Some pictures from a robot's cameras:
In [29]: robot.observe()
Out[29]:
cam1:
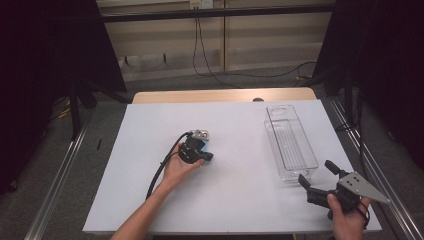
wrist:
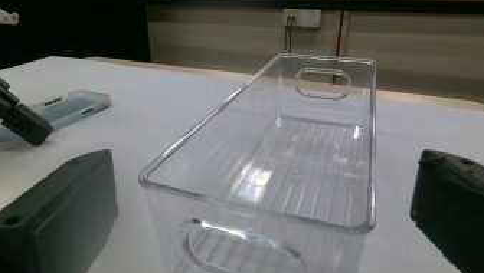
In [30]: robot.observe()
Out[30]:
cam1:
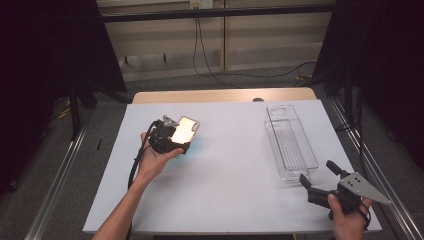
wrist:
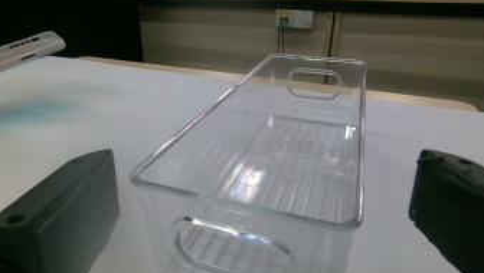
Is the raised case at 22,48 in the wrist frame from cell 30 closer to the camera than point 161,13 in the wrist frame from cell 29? yes
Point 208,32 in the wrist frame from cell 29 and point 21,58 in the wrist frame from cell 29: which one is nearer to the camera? point 21,58 in the wrist frame from cell 29
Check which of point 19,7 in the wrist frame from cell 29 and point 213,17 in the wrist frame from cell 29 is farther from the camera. point 213,17 in the wrist frame from cell 29
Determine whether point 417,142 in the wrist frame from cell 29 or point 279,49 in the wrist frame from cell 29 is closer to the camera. point 417,142 in the wrist frame from cell 29
